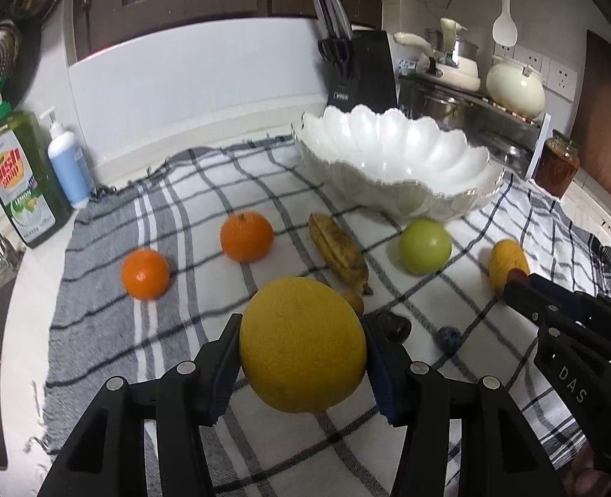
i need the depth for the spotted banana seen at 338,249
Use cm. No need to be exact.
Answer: 21 cm.
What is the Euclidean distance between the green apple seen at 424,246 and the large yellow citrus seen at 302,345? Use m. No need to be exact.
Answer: 0.15 m.
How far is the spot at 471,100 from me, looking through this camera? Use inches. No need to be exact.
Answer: 16 in.
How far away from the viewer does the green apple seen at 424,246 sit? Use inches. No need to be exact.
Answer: 8 in.
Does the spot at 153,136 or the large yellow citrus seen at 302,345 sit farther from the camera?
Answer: The spot at 153,136.
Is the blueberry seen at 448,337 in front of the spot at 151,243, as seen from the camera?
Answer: Yes.
